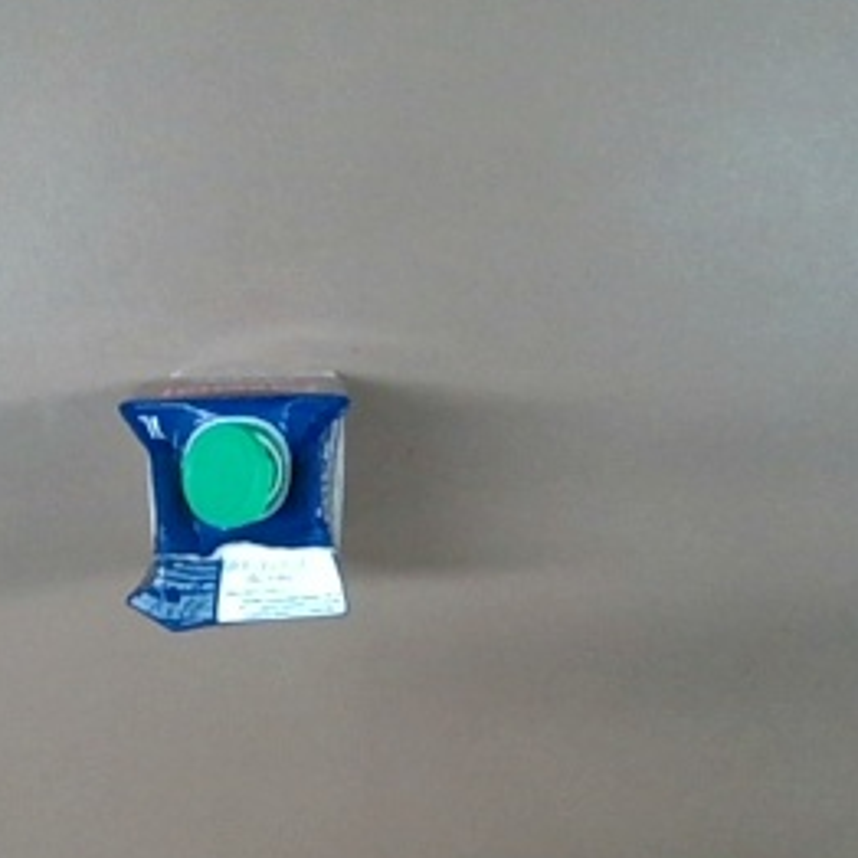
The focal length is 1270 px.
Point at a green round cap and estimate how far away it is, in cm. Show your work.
Location: (237, 463)
Edge pixels: (181, 473), (289, 473)
Apparent size = 289 - 181 = 108 px
True size ~ 3.2 cm
Depth = focal length * true size / apparent size = 1270 * 3.2 / 108 = 37.6 cm
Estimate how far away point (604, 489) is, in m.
0.580
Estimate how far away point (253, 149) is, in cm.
55.2
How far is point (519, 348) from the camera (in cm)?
56.8
